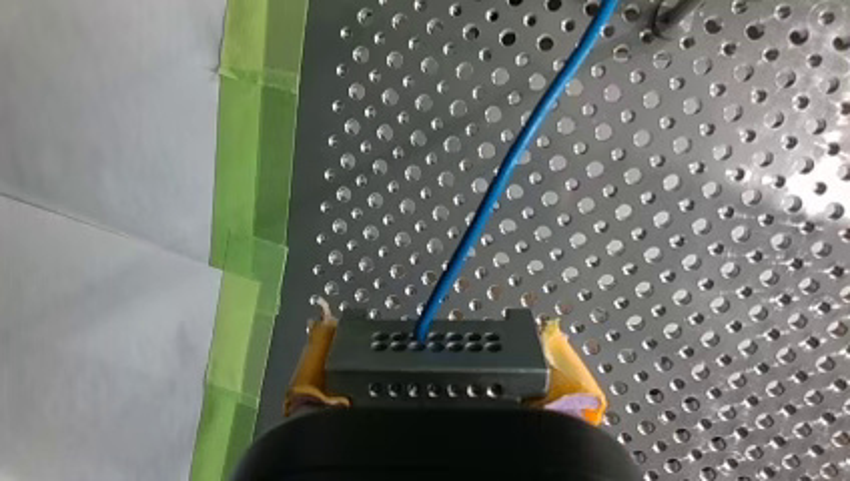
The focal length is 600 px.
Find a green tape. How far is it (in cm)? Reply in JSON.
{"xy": [263, 25], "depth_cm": 34.9}
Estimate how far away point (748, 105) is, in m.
0.307
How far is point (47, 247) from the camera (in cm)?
42.0
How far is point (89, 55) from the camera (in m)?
0.379
